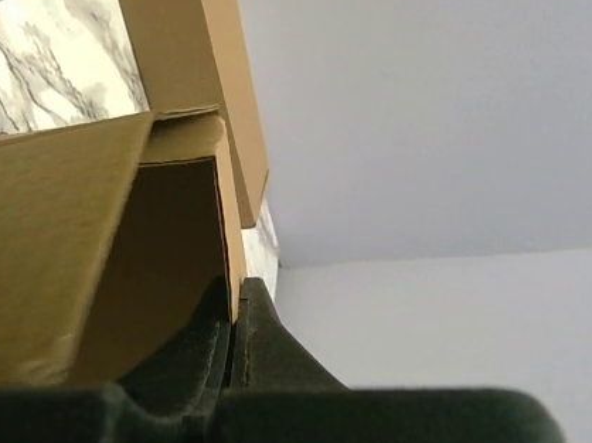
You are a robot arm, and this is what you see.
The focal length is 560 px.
nearest pick (the surface at <405, 242>, the surface at <251, 156>) = surface at <251, 156>
depth of the surface at <238, 128> (cm) = 39.0
depth reading for the surface at <221, 7> (cm) = 36.6
the surface at <585, 78> z-depth (cm) = 58.8
